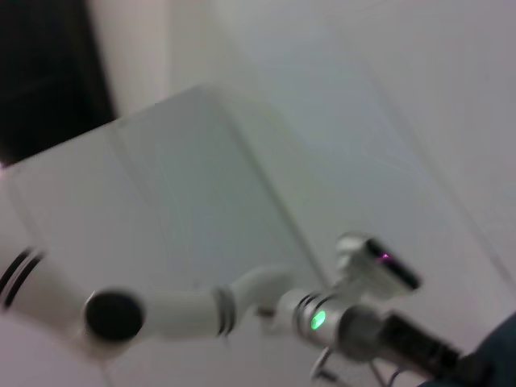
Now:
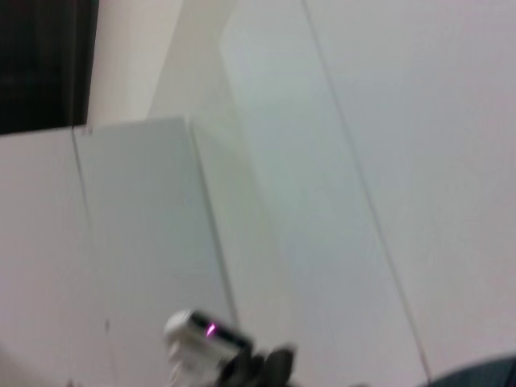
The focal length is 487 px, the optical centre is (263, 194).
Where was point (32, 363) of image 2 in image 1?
[140, 351]
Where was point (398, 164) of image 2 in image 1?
[418, 102]
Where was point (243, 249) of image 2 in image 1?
[294, 206]
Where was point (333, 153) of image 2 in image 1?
[353, 103]
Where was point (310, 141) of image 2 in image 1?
[328, 96]
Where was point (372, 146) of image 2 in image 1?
[389, 89]
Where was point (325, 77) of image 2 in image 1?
[326, 33]
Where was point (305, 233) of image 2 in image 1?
[347, 181]
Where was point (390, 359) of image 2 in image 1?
[455, 280]
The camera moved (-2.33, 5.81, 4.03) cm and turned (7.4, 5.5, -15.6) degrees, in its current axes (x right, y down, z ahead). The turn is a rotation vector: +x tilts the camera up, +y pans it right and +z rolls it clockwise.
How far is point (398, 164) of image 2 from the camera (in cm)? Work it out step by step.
Match in image 1: (418, 102)
Lens distortion: small
With the camera's turn undone = (418, 102) rotated by (-7.4, -5.5, 15.6) degrees = (377, 204)
Parallax in y = 204 - 164 = 40 px
Pixels from centre = 204 - 194 = 10 px
Depth = (focal length · move down - pixels from centre · move ahead) / parallax = (487 · 5.81 - 10 · 4.03) / 40 = (2829.47 - 40.3) / 40 = 2789.17 / 40 = 69.7 cm
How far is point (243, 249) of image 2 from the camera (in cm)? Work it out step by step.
Match in image 1: (294, 206)
Lens distortion: small
With the camera's turn undone = (294, 206) rotated by (-7.4, -5.5, 15.6) degrees = (235, 270)
Parallax in y = 270 - 249 = 21 px
Pixels from centre = 270 - 194 = 76 px
Depth = (focal length · move down - pixels from centre · move ahead) / parallax = (487 · 5.81 - 76 · 4.03) / 21 = (2829.47 - 306.28) / 21 = 2523.19 / 21 = 120.2 cm
